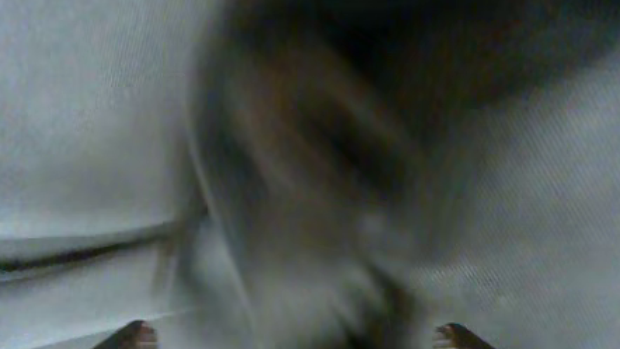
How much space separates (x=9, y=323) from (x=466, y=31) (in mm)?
190

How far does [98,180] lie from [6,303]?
65 mm

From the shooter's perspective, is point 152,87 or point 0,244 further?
point 0,244

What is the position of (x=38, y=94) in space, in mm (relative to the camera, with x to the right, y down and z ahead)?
(-90, -26, 147)

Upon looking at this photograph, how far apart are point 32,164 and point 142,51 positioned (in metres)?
0.06

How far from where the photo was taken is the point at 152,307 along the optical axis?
0.549 ft

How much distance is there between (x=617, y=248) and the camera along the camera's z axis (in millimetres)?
149

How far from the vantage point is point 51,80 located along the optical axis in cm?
14.4

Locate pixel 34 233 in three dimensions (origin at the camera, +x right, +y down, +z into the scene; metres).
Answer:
(-0.103, 0.022, 0.165)

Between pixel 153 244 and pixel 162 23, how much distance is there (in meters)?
0.08

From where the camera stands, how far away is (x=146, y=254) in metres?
0.16

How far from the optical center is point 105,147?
152 millimetres

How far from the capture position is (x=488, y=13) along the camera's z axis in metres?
0.12

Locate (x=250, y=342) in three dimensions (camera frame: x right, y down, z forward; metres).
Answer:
(-0.023, 0.066, 0.176)

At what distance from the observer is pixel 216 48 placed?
0.439 feet

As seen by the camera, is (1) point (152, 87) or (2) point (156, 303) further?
(2) point (156, 303)

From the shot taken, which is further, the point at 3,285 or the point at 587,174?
the point at 3,285

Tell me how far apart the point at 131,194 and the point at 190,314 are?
0.05m

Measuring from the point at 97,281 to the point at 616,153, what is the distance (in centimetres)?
17.8

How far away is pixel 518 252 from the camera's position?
0.494 feet

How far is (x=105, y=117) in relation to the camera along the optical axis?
14.8 centimetres
